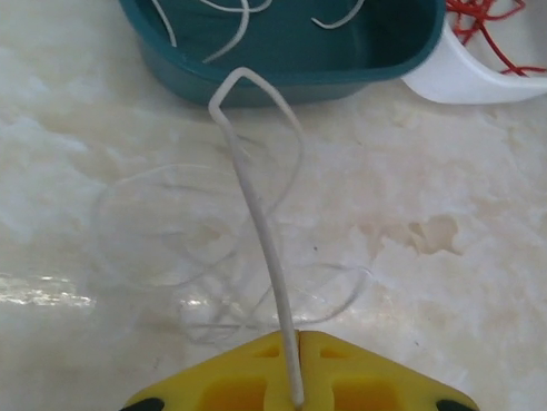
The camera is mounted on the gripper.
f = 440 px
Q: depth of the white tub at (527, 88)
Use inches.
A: Roughly 9.7 inches.
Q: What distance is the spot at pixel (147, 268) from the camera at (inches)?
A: That's 8.8 inches.
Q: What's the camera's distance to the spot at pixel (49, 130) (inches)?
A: Roughly 8.6 inches.
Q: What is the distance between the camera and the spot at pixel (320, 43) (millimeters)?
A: Looks like 270 millimeters.
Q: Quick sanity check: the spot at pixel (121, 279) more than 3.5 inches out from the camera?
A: yes
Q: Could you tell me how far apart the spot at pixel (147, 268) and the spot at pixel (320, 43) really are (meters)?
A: ~0.169 meters
